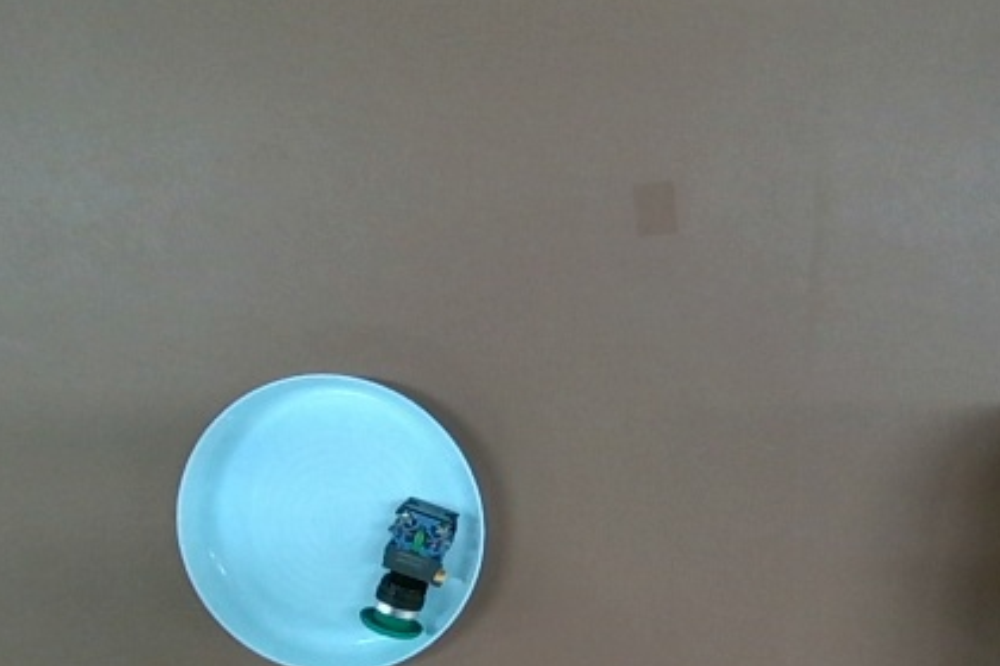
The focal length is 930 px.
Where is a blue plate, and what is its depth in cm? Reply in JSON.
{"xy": [296, 476], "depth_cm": 55.7}
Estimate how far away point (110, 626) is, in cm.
57.5
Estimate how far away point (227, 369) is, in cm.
54.9
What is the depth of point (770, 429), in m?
0.549
